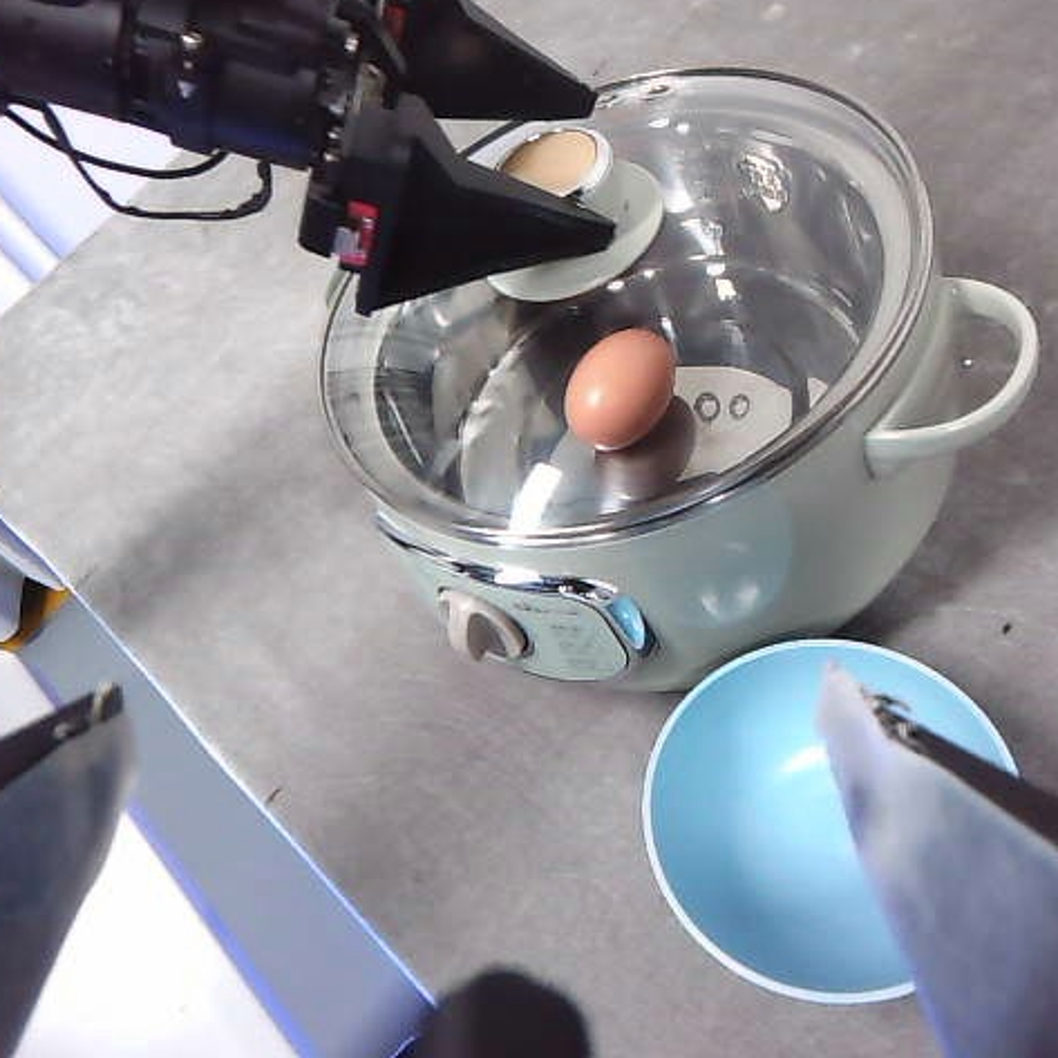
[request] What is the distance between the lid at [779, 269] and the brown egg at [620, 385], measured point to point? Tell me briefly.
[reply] Around 9.3 centimeters, point to point.
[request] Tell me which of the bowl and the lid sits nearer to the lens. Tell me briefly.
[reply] The bowl, by the look of it.
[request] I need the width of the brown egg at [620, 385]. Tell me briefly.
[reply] 4.2 centimeters, roughly.
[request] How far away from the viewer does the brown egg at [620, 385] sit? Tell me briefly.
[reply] It's about 42.6 centimeters away.
